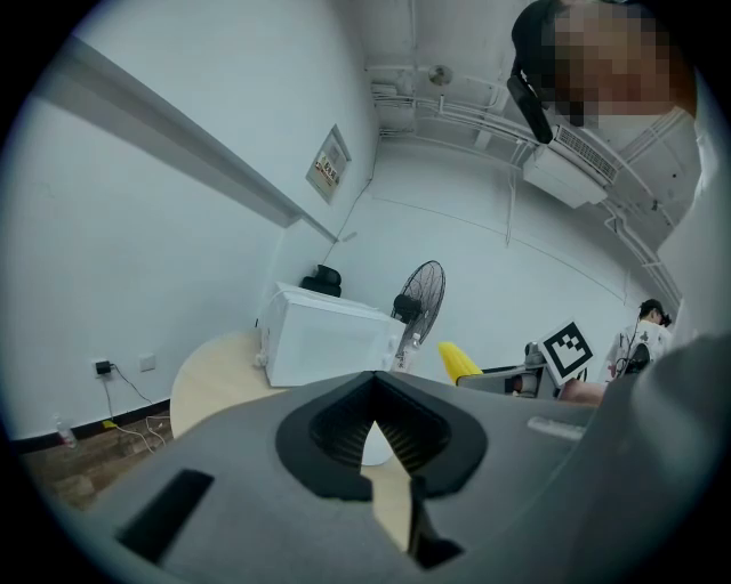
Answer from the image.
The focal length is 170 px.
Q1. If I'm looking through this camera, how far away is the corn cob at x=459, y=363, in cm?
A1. 24 centimetres

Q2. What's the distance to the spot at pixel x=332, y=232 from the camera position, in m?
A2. 1.69 metres

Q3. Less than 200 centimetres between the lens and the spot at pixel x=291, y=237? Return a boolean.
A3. true

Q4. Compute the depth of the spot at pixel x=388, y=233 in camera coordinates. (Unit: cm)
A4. 185 centimetres

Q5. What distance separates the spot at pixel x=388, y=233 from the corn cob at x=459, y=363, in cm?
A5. 177 centimetres

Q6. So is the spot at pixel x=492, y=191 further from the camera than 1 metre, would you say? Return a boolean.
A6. true

